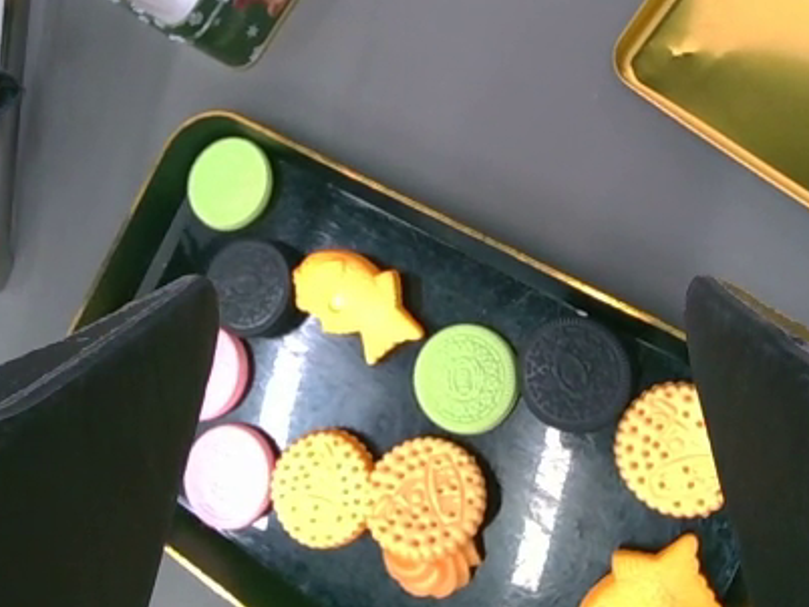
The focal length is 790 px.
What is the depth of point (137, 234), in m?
0.382
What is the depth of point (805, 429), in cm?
9.8
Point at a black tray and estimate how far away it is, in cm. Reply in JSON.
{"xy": [560, 511], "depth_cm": 31.1}
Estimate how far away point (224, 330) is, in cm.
36.4
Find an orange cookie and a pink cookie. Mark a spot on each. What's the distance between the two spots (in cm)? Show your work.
Orange cookie: pixel (663, 443), depth: about 29.5 cm
Pink cookie: pixel (230, 463), depth: about 34.9 cm
Gap across the image: about 18.1 cm
Depth gap = 34.9 - 29.5 = 5.4 cm
Straight-line distance = sqrt(gap across the image^2 + depth gap^2) = sqrt(18.1^2 + 5.4^2) = 18.9 cm
